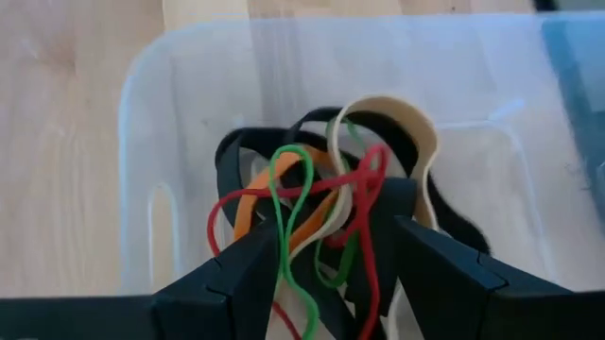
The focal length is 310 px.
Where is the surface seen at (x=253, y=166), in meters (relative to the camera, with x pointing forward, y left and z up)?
(0.151, 0.025, 0.003)

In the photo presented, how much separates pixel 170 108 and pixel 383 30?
0.435 ft

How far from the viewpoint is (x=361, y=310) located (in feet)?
0.406

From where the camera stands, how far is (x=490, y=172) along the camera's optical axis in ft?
0.583

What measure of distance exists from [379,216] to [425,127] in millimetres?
48

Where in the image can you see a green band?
(282,202)

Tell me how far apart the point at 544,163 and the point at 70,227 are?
26.3 centimetres

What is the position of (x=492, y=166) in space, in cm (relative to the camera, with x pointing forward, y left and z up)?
(17.8, -11.0, 0.4)

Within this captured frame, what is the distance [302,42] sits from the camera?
17.8cm

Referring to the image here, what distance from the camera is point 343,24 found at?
0.602 feet

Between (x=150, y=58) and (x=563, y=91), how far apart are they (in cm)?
25.1

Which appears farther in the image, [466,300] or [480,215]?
[480,215]

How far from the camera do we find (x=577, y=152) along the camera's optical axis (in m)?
0.186

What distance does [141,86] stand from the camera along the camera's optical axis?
0.537 ft

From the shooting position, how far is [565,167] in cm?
18.3

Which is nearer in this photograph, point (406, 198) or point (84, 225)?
point (406, 198)

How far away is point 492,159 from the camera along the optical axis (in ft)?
0.588

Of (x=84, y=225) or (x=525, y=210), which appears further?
(x=525, y=210)
